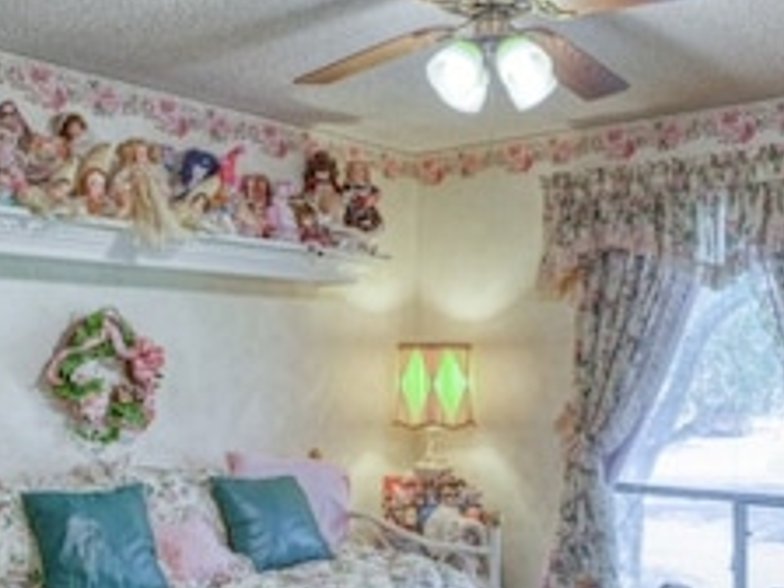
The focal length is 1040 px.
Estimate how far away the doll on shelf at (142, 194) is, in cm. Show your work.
Endpoints: (125, 141), (161, 248)
True size ≈ 41.0 cm
Apparent size = sqrt((161 - 125)^2 + (248 - 141)^2) = 113 px
Distance = focal length * true size / apparent size = 1040 * 41.0 / 113 = 377.3 cm
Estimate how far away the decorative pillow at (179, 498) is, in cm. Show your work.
Endpoints: (127, 474), (210, 476)
True size ≈ 30.6 cm
Apparent size = sqrt((210 - 127)^2 + (476 - 474)^2) = 83 px
Distance = focal length * true size / apparent size = 1040 * 30.6 / 83 = 383.4 cm
